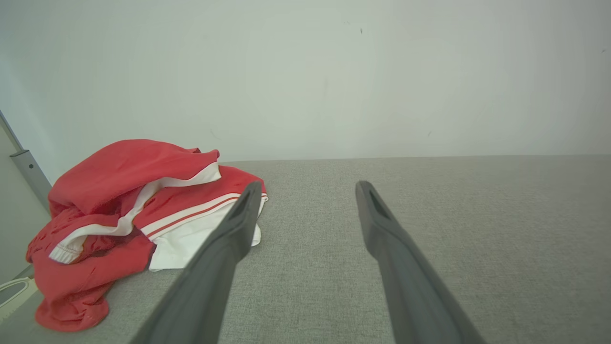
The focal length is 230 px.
garment in view: Y
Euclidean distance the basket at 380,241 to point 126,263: not in the image
